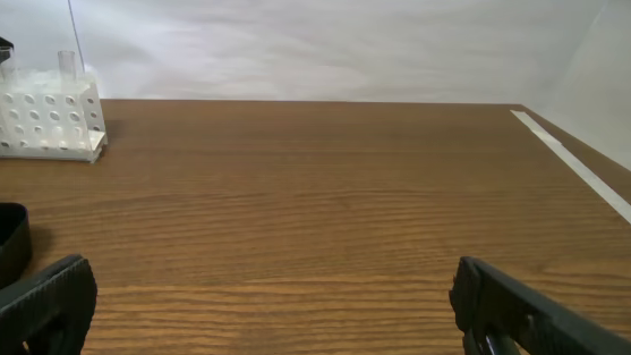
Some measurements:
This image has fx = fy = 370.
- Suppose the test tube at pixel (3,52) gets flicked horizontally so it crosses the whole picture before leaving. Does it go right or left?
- right
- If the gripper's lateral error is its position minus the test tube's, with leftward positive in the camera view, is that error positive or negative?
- negative
